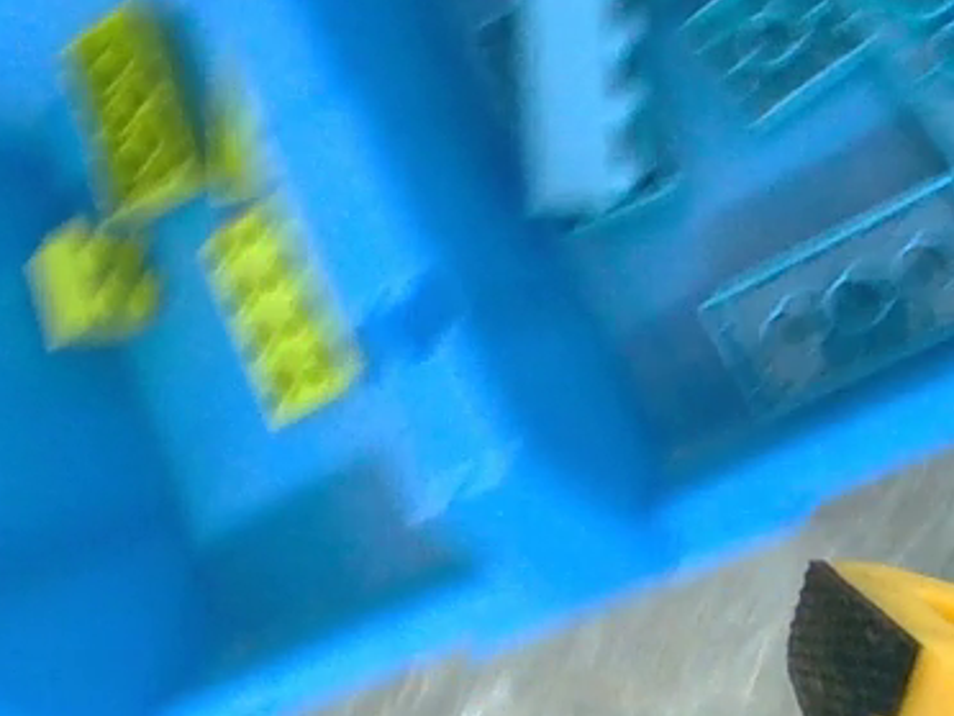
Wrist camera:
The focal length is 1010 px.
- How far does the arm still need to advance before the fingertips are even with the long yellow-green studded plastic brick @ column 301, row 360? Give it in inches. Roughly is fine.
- 7 inches
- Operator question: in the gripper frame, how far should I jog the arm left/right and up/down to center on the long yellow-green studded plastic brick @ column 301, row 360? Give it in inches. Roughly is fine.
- 1 inch to the left; 4 inches down
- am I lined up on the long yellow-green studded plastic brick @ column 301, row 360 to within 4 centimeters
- no
